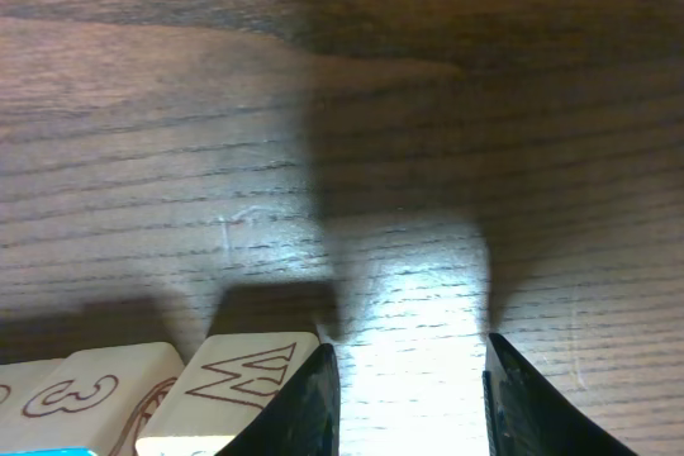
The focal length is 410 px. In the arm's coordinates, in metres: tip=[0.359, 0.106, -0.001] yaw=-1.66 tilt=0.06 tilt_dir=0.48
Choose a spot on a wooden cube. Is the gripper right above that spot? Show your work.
Wooden cube: pixel (20, 375)
Spot straight below the gripper: (402, 348)
Gap right in the picture ≈ -0.099 m
Gap up in the picture ≈ -0.008 m
Picture right, in the arm's axes = (cos(yaw), sin(yaw)) = (cos(-1.66), sin(-1.66)) = (-0.089, -0.996)
Picture up, in the arm's axes = (-sin(yaw), cos(yaw)) = (0.996, -0.089)
Move = gap right · picture right + gap up · picture up = -0.099 · (-0.089, -0.996) + (-0.008) · (0.996, -0.089) = (0.001, 0.099) m
Target = tip + move = (0.359, 0.106) + (0.001, 0.099) = (0.360, 0.205) m
Length of the move = √(0.001² + 0.099²) = 0.099 m
Lined up (within 0.02 m)? 0.099 ≥ 0.02, so no
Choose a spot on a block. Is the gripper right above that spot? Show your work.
Block: pixel (243, 365)
Spot straight below the gripper: (402, 348)
Gap right in the picture ≈ -0.035 m
Gap up in the picture ≈ 0.003 m
Picture right, in the arm's axes = (cos(yaw), sin(yaw)) = (cos(-1.66), sin(-1.66)) = (-0.089, -0.996)
Picture up, in the arm's axes = (-sin(yaw), cos(yaw)) = (0.996, -0.089)
Move = gap right · picture right + gap up · picture up = -0.035 · (-0.089, -0.996) + 0.003 · (0.996, -0.089) = (0.006, 0.035) m
Target = tip + move = (0.359, 0.106) + (0.006, 0.035) = (0.365, 0.141) m
Length of the move = √(0.006² + 0.035²) = 0.036 m
Lined up (within 0.02 m)? 0.036 ≥ 0.02, so no
